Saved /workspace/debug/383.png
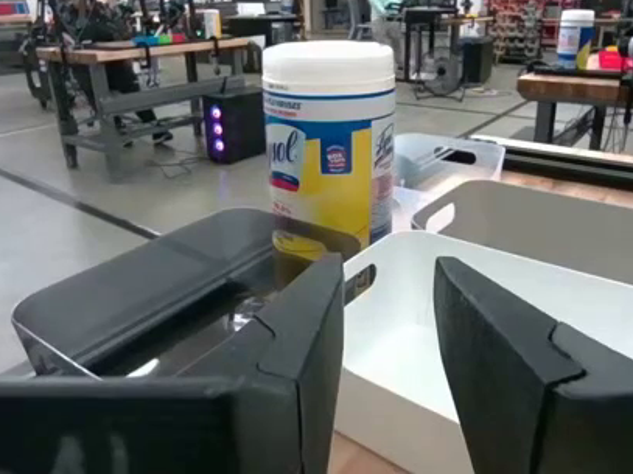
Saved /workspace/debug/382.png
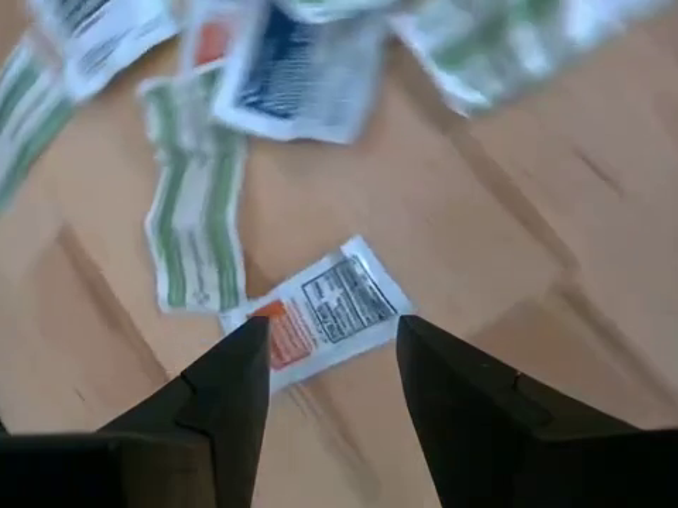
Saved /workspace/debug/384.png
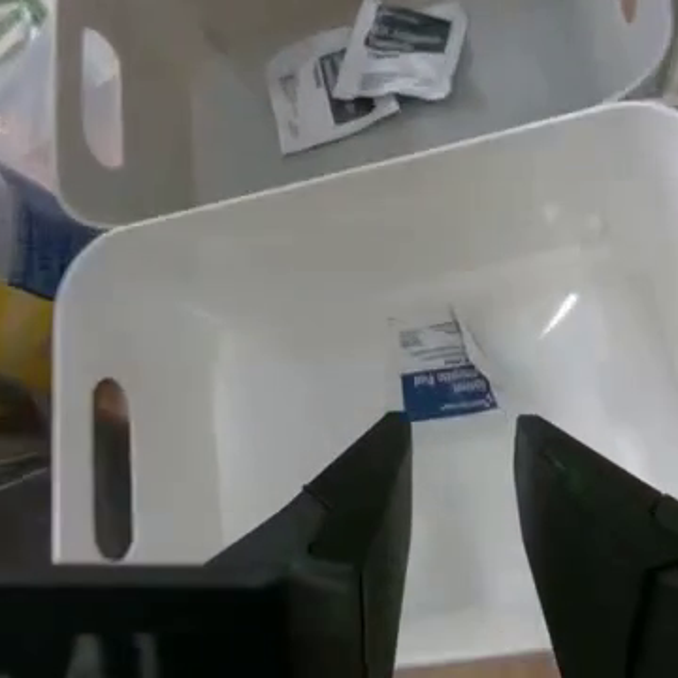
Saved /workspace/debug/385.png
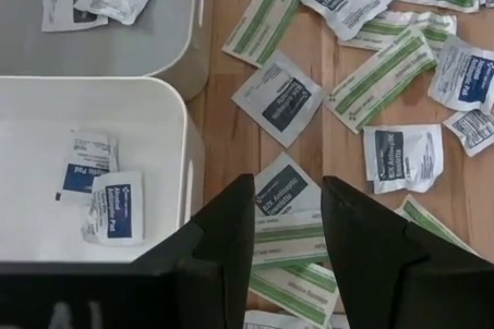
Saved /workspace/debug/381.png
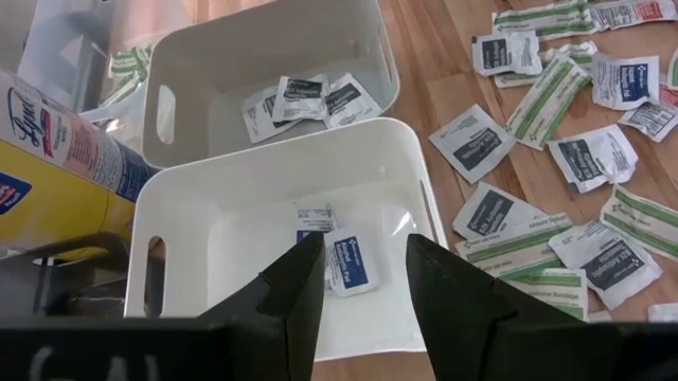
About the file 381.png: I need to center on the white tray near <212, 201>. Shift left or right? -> left
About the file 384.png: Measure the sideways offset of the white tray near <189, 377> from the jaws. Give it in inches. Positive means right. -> -3.9
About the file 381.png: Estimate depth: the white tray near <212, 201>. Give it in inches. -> 11.1
